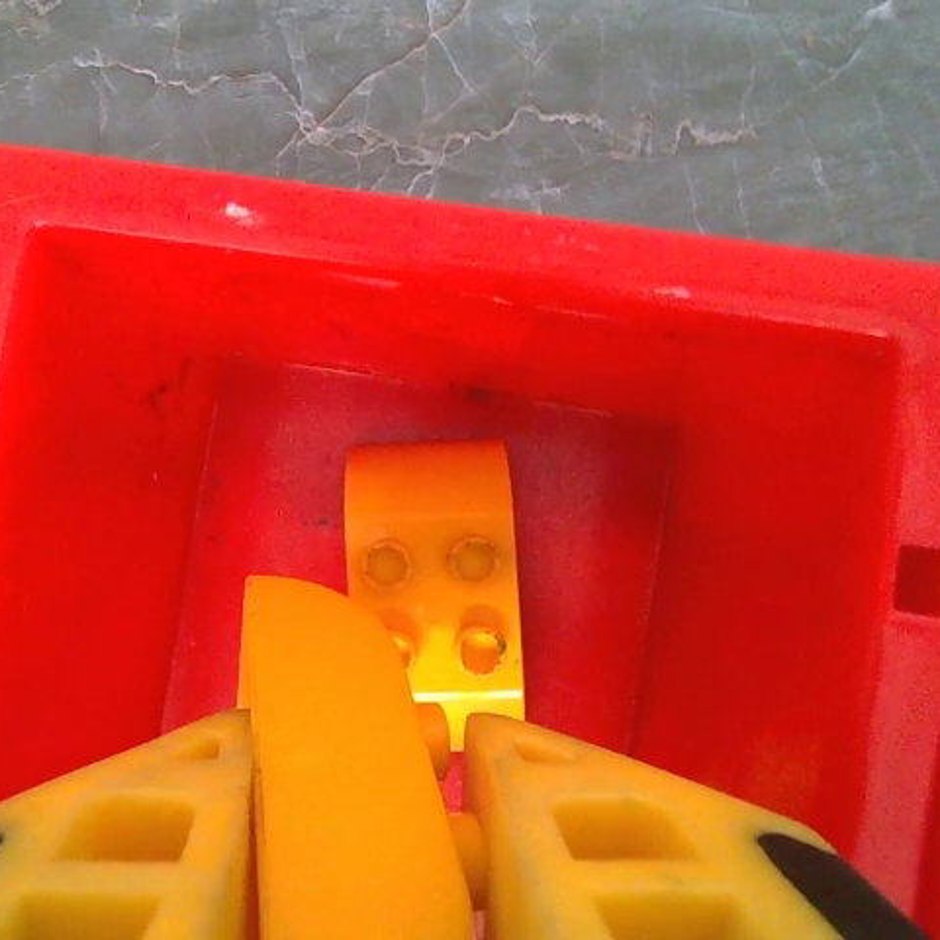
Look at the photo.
The end effector points straight at the orange lego near (431, 527) after shifting 0.010 m to the right and 0.001 m up.
The end effector points straight at the red tray near (749, 429) after shifting 0.058 m to the right and 0.025 m up.
